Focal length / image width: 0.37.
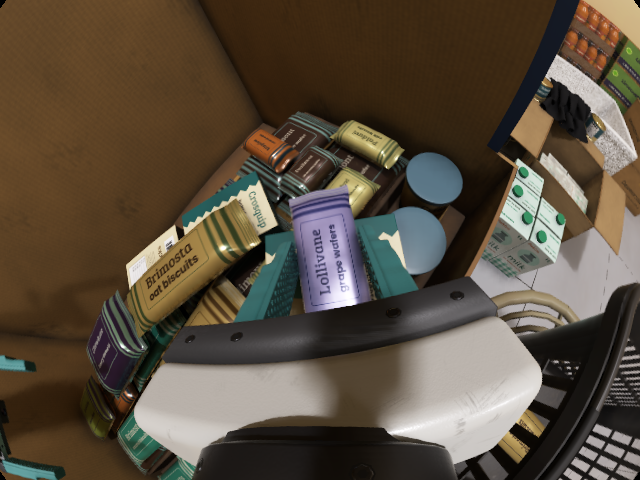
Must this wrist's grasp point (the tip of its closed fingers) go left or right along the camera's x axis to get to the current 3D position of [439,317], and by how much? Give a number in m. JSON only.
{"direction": "right", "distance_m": 0.027}

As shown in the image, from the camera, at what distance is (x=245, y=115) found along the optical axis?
1.619 feet

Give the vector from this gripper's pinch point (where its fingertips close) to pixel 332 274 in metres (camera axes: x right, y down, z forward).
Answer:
(0.002, 0.018, -0.022)

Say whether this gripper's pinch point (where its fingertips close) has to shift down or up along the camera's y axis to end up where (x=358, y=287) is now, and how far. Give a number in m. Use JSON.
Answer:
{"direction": "down", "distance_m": 0.026}

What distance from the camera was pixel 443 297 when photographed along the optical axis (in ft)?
0.210

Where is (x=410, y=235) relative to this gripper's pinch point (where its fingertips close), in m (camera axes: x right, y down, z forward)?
(0.083, -0.010, 0.039)

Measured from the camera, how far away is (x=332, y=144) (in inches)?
13.68

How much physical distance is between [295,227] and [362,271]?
0.061 metres

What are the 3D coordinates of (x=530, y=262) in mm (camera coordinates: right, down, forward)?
(487, 52, 397)

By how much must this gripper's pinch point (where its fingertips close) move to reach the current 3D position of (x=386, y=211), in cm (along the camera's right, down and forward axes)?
(9.6, -5.0, 16.9)

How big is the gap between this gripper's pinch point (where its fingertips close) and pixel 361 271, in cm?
3.6

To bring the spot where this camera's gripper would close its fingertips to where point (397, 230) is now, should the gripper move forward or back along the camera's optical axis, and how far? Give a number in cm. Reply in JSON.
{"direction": "forward", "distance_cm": 2.4}

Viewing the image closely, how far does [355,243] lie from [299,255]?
4.2 cm

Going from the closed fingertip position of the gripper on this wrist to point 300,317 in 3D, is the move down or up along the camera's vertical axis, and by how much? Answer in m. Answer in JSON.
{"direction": "down", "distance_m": 0.019}

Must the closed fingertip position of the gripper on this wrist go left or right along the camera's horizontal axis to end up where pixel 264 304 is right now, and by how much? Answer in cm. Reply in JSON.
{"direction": "left", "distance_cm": 3.2}

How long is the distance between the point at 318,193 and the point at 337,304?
9.3cm

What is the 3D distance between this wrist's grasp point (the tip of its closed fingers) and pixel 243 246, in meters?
0.094

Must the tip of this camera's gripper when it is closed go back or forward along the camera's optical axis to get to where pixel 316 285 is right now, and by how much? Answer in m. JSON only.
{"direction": "back", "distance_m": 0.022}

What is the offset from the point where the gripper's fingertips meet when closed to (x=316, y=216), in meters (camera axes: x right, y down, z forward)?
(-0.009, -0.024, -0.006)

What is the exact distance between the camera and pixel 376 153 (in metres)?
0.263
